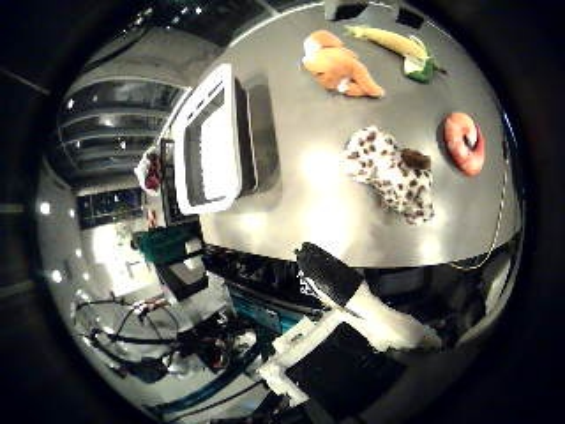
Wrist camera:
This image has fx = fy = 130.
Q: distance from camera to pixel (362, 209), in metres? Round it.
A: 0.23 m
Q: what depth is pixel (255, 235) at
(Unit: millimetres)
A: 392 mm
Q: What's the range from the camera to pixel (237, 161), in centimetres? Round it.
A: 23 cm
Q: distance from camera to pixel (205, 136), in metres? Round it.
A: 0.42 m
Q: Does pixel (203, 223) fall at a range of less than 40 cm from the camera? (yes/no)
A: no
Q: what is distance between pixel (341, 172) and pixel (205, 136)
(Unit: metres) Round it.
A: 0.48 m
